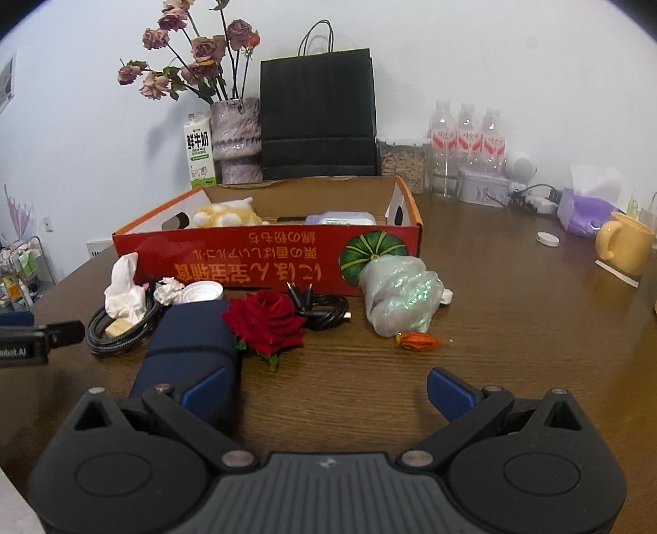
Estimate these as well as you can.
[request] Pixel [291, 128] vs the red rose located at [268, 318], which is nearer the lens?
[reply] red rose located at [268, 318]
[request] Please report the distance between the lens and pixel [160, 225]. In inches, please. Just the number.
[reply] 14.1
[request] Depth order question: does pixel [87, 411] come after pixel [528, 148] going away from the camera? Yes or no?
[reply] no
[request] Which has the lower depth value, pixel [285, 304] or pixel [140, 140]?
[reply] pixel [285, 304]
